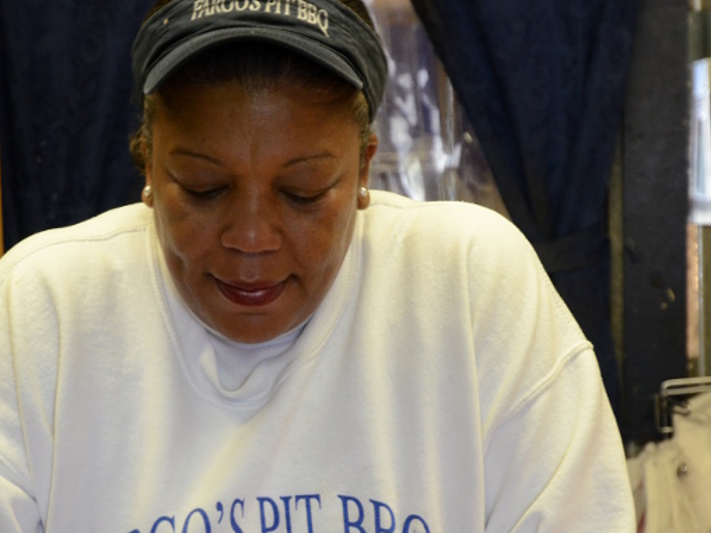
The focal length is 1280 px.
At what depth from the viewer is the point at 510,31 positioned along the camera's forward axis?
10.7 feet

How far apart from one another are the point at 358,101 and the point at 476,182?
87.5 inches

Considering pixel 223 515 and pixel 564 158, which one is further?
pixel 564 158

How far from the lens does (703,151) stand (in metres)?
3.46

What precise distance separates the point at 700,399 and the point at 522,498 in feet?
6.42

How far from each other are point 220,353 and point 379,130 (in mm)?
2170

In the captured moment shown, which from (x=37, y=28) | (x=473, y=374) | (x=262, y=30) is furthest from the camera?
(x=37, y=28)

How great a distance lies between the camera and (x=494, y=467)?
134cm

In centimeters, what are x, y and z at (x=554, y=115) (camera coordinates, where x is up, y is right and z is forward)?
(38, 49, 329)

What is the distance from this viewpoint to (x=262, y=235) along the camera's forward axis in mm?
1205

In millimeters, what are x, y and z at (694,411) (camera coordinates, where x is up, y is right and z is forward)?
(-351, 809, 3155)

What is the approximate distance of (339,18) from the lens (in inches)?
47.5

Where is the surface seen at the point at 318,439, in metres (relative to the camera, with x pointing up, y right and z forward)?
(-0.18, -0.04, 1.31)

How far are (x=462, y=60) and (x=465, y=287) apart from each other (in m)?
1.98

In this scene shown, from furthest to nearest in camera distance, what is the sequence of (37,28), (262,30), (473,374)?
1. (37,28)
2. (473,374)
3. (262,30)

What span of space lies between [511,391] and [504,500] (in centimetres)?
11

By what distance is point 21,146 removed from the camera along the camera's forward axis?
10.3 ft

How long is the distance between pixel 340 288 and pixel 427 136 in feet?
6.87

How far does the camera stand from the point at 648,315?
3.40 metres

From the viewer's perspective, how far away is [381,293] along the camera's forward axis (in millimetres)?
1396

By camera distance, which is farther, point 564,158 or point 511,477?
point 564,158

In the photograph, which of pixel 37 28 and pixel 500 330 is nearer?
pixel 500 330

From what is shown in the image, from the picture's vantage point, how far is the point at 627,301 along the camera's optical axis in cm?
340
